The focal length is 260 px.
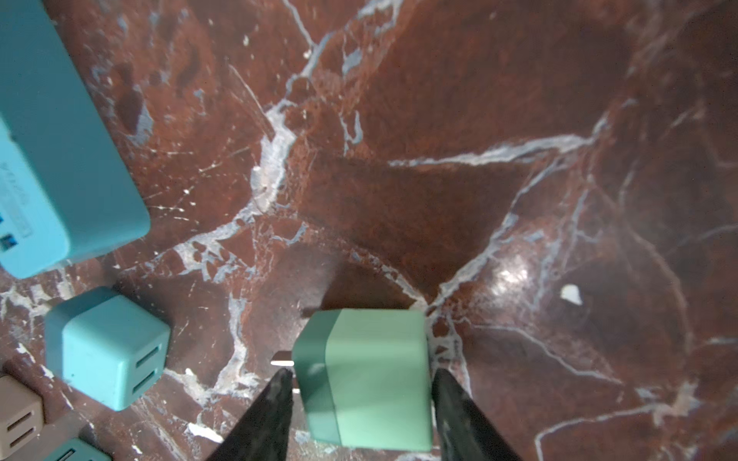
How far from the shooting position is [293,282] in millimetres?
113

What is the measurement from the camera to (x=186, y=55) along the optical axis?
98 mm

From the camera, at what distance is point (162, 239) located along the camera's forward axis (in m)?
0.125

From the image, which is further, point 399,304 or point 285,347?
point 285,347

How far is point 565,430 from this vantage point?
100 mm

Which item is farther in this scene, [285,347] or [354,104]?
[285,347]

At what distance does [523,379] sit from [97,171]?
7.35 inches

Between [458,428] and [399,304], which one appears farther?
[399,304]

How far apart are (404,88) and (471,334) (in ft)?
0.282

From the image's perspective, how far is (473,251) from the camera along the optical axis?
9.1 centimetres

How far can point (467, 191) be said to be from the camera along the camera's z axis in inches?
3.41

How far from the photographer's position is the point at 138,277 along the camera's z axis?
0.446 ft

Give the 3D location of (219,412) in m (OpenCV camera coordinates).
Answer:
(-0.080, 0.097, 0.149)

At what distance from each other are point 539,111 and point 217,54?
0.359 feet

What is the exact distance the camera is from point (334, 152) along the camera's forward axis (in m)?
0.094

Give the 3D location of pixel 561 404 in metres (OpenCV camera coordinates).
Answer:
(0.076, 0.061, 0.098)

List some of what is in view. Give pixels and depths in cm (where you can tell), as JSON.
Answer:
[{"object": "plug", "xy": [375, 359], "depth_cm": 8.2}, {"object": "prongs", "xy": [281, 363]}]

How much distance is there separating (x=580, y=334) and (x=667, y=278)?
0.028m
